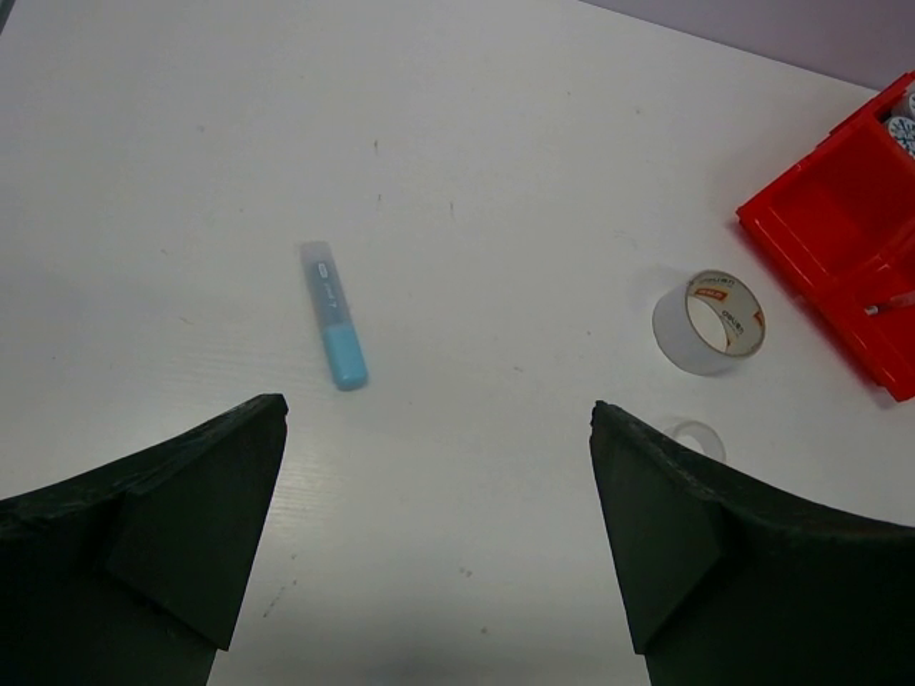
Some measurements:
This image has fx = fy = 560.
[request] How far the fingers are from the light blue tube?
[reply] Measured at the fingertips, my distance to the light blue tube is 0.273 metres.
